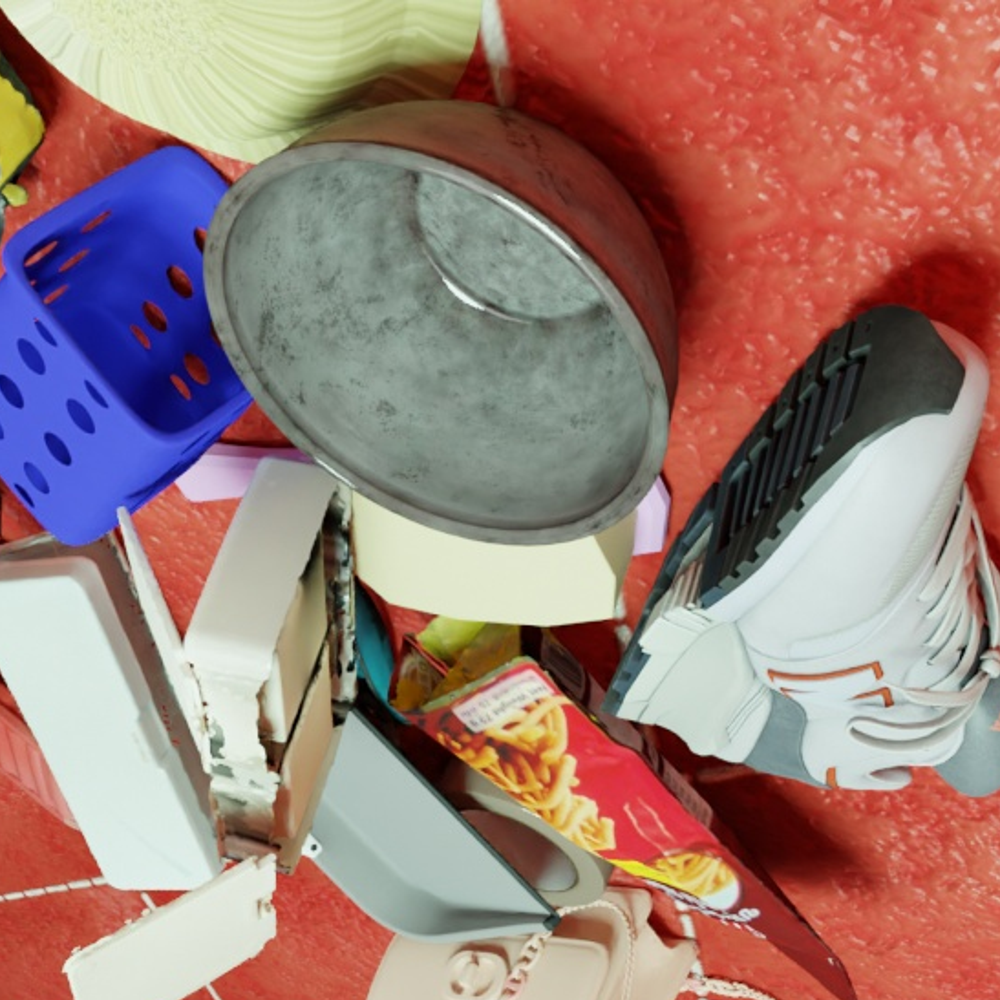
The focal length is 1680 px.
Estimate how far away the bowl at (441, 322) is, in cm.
49.1
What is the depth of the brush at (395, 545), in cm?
62.8
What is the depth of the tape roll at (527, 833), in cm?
80.1
